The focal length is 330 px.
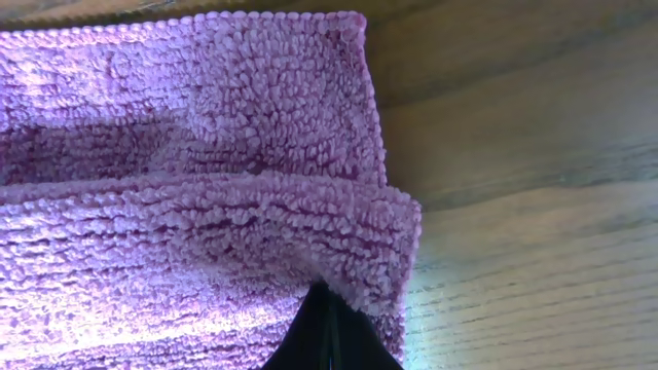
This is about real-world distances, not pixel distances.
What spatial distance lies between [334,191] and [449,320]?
58mm

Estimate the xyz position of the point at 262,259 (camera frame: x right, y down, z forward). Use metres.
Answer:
(-0.015, 0.019, 0.082)

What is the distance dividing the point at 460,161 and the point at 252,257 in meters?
0.056

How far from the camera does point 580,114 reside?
0.249 feet

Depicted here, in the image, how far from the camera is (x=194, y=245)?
3.10 inches

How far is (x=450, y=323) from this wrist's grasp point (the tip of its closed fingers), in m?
0.039

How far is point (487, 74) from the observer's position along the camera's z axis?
0.074 m

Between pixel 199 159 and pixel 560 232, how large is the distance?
0.094 metres

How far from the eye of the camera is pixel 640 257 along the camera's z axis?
8.8cm

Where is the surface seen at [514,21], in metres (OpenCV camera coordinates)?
(0.040, -0.034, 0.070)

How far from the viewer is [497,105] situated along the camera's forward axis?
0.250 ft

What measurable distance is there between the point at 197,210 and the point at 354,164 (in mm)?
38

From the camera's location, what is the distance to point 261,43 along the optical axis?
0.239ft

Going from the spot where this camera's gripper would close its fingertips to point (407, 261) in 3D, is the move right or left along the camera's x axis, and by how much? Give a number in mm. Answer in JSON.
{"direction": "right", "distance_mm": 20}

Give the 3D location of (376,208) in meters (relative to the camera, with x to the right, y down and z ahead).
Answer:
(0.012, 0.006, 0.076)

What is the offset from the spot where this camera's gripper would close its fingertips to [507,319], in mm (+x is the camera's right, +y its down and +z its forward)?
(54, 5, 4)

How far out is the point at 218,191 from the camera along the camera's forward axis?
0.247 feet

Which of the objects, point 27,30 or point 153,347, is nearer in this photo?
point 27,30

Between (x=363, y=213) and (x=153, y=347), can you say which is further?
(x=153, y=347)

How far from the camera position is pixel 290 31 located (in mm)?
72

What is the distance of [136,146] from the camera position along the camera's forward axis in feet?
0.263

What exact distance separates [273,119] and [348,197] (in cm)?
2.5

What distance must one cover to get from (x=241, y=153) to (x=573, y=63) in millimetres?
77
